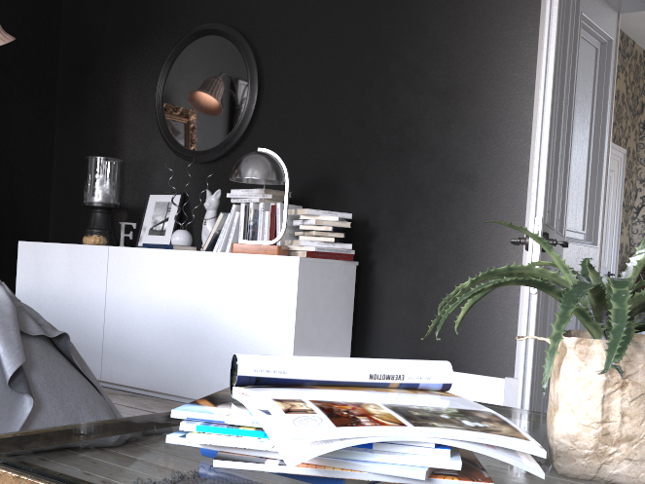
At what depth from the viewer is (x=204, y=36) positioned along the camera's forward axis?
580 centimetres

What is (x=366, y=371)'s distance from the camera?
1.19 metres

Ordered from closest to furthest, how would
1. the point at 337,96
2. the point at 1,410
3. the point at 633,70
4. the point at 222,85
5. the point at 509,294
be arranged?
the point at 1,410, the point at 509,294, the point at 337,96, the point at 222,85, the point at 633,70

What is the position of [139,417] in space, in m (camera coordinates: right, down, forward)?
(-0.30, 0.29, 1.39)

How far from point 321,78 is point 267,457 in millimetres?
4445

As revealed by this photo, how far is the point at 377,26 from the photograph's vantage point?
506 centimetres

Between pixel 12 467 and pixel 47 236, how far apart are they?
5.92m

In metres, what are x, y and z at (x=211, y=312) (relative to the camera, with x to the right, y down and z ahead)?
(-0.62, 0.39, 4.79)

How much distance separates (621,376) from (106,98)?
578cm

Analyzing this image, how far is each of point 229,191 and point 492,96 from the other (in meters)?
1.86

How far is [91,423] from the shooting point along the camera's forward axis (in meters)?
1.31

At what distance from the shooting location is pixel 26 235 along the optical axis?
6509 mm

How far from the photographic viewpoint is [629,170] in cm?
1120

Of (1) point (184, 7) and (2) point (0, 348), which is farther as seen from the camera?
(1) point (184, 7)

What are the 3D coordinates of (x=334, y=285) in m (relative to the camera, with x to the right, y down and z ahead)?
(0.06, 0.24, 4.74)

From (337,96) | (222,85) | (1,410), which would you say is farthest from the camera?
(222,85)

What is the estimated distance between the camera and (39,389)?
3.19 meters

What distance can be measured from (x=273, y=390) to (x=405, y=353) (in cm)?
380

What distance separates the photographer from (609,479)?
1155mm

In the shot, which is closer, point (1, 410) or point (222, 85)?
point (1, 410)

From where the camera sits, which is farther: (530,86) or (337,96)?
(337,96)

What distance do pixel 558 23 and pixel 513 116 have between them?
1132 millimetres

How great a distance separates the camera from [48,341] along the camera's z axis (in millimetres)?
3447
